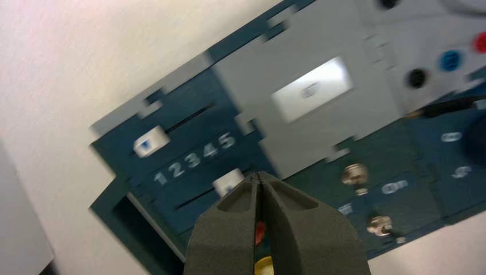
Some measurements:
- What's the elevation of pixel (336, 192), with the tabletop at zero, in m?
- roughly 0.087 metres
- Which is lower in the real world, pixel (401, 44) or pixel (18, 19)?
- pixel (18, 19)
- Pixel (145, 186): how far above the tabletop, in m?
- roughly 0.088 metres
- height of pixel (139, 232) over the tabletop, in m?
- roughly 0.080 metres
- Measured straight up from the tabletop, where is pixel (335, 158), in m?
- roughly 0.087 metres
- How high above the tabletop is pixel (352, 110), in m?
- roughly 0.087 metres
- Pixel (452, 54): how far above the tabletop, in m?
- roughly 0.088 metres
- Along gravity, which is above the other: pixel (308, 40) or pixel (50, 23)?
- pixel (308, 40)
